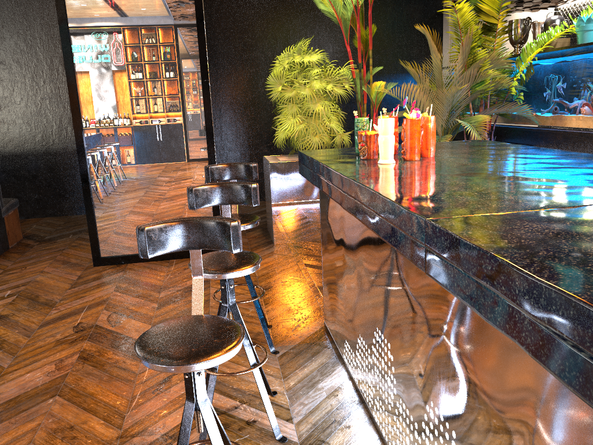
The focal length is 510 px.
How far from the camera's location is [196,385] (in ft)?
5.03

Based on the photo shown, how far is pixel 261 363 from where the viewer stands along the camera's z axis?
2.29 meters

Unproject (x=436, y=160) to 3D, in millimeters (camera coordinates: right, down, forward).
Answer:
(652, -290, 2396)

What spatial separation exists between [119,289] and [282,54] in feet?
9.53

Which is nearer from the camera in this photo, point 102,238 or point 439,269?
point 439,269

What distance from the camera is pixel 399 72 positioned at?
7797 millimetres

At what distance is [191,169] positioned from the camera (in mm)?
4943

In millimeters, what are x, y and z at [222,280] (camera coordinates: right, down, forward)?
(-329, 254, 2267)

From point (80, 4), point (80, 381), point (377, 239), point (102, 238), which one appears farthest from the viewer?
point (102, 238)

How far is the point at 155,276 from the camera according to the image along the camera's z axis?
182 inches

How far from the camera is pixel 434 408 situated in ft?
5.32

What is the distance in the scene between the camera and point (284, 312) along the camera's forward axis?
145 inches

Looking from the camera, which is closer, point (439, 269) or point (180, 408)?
point (439, 269)

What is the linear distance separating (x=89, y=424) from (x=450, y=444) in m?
1.77

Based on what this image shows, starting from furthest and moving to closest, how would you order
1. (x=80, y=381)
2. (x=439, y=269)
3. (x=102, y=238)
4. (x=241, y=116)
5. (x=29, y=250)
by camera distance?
1. (x=241, y=116)
2. (x=29, y=250)
3. (x=102, y=238)
4. (x=80, y=381)
5. (x=439, y=269)

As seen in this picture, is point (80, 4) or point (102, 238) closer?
point (80, 4)

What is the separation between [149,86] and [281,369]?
304 cm

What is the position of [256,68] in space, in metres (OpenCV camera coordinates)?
(-0.59, -2.24, 7.47)

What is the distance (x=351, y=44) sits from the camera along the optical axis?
7601 millimetres

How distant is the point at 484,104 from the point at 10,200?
5.68 m

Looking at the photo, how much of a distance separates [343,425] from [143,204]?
3.28m

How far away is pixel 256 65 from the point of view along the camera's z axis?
294 inches

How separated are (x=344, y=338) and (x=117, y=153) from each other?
3.04m
